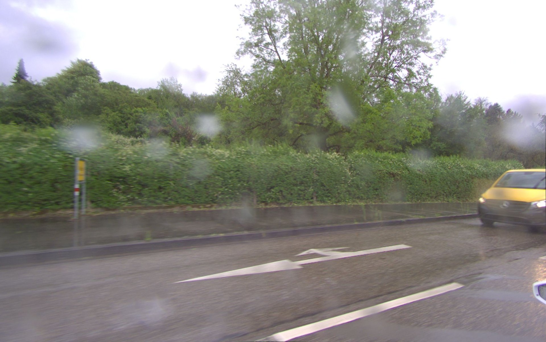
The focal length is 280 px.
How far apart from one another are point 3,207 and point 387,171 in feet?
50.5

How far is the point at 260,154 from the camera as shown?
40.3ft

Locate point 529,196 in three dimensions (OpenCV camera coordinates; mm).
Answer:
(7816, 690, 8612)

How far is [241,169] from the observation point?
11.4 m

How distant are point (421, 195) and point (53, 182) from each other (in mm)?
16544

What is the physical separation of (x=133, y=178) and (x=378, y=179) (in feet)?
37.4

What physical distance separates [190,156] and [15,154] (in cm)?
515

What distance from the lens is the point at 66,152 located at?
359 inches

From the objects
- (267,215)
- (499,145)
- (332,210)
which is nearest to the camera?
(267,215)

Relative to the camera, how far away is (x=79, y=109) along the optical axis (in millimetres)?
50923

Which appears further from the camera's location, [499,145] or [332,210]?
[499,145]

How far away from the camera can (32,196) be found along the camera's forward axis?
8541 mm

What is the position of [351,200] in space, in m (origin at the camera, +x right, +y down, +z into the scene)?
(3.74, 1.27, 13.61)

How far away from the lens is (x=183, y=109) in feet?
233

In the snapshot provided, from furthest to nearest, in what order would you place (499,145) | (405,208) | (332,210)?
(499,145) > (405,208) > (332,210)

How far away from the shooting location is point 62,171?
884 centimetres

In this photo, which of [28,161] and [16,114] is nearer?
[28,161]

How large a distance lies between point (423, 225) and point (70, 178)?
11182mm

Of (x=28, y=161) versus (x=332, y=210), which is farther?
(x=332, y=210)

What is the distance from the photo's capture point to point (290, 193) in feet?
41.7

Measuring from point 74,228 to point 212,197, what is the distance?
459 cm

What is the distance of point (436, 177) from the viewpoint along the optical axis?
52.4 ft

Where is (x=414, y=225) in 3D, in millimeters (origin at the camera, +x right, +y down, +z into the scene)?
(4370, 1580, 8797)
